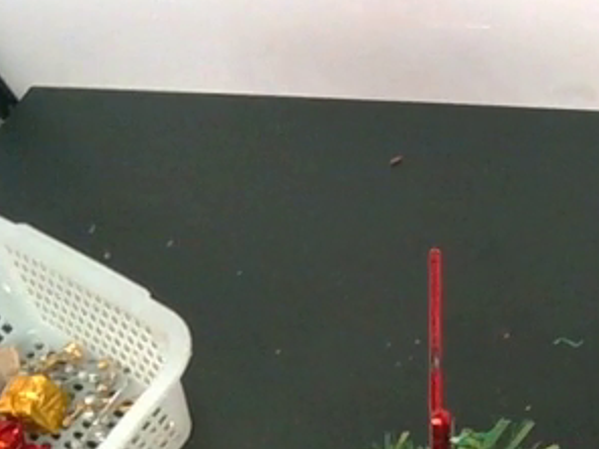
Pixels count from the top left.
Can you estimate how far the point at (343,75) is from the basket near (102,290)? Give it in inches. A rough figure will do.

About 12 in.

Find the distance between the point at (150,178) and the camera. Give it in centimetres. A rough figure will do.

About 77 cm.

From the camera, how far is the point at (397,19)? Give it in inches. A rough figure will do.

About 26 in.

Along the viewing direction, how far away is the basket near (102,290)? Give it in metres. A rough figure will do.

About 0.55 m.

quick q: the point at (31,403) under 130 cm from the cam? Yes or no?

Yes.

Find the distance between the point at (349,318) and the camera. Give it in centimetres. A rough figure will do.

About 60 cm.

